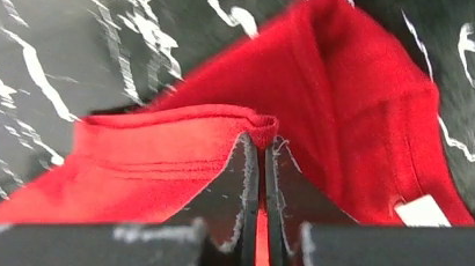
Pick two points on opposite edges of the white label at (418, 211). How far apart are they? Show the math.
Physical span ≈ 2.0 cm
Edge pixels: (396, 211), (440, 211)
Span in the image = 440 - 396 = 44 px
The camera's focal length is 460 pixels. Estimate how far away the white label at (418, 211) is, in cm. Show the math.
Depth = focal length * physical span / span in the image = 460 * 2.0 / 44 = 20.9 cm
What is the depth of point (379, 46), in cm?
19.2
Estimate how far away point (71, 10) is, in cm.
25.8
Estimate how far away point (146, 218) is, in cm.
25.0
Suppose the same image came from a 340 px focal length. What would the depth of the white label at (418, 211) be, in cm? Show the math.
Depth = focal length * physical span / span in the image = 340 * 2.0 / 44 = 15.5 cm
